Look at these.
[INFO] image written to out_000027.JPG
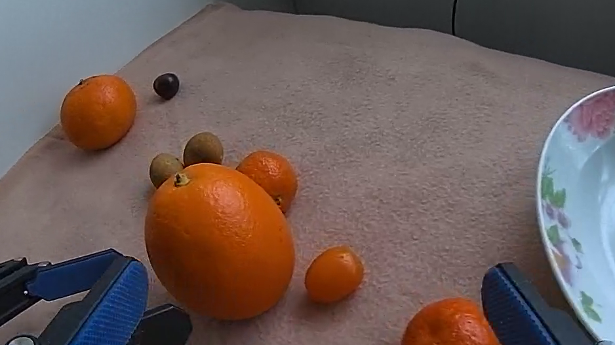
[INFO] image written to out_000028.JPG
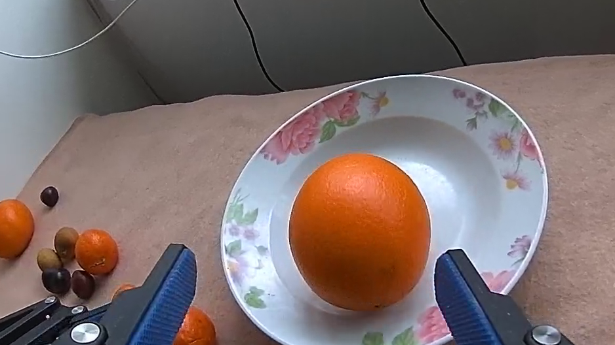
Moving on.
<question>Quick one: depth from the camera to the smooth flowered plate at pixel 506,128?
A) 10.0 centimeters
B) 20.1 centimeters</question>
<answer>B</answer>
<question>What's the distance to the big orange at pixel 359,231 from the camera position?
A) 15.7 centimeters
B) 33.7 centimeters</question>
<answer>A</answer>
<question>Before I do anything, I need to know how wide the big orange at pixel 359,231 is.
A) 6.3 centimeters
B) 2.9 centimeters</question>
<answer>A</answer>
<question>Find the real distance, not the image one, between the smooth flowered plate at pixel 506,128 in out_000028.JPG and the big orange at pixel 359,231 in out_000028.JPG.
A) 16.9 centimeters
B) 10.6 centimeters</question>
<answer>B</answer>
